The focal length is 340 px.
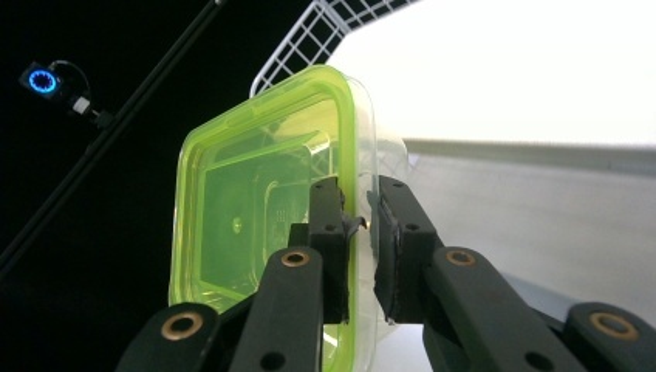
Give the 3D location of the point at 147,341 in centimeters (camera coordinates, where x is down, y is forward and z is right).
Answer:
(2.4, 5.2, -2.8)

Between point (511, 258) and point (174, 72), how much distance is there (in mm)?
1087

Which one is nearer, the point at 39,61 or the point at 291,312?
the point at 291,312

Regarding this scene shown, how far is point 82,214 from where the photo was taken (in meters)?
1.005

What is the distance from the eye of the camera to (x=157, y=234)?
1124 mm

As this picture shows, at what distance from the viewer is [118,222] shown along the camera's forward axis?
3.477ft

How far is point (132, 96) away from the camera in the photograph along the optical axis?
1006mm

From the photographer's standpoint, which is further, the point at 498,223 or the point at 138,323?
the point at 138,323

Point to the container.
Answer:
[256, 225]

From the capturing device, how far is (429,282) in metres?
0.072

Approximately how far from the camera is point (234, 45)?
1130 mm

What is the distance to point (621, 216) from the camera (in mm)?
255

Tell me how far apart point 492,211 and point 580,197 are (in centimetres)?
7.5

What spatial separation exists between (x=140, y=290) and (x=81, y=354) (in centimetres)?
25.1

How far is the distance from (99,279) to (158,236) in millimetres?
212

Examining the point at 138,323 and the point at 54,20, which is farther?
the point at 138,323

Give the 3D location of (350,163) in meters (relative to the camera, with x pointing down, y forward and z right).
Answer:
(-0.007, 0.112, 0.008)

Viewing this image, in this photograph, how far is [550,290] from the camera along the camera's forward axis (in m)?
0.263
